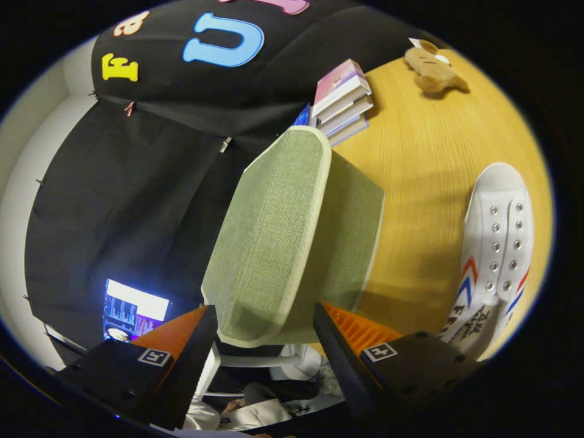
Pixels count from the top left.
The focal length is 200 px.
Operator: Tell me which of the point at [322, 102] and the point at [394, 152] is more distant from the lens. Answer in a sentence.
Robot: Of the point at [322, 102] and the point at [394, 152], the more remote from the camera is the point at [322, 102].
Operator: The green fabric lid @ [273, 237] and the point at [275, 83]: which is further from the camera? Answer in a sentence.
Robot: Measured from the camera, the farther of the green fabric lid @ [273, 237] and the point at [275, 83] is the point at [275, 83].
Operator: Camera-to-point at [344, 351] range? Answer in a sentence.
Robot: The point at [344, 351] appears at a camera distance of 7.7 centimetres.
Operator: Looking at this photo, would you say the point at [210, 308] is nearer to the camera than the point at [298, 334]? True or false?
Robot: True.
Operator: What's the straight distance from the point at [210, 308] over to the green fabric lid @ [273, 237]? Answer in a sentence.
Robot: Between the point at [210, 308] and the green fabric lid @ [273, 237], the distance is 8.5 centimetres.
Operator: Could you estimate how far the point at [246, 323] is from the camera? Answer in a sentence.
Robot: The point at [246, 323] has a depth from the camera of 14.3 centimetres.
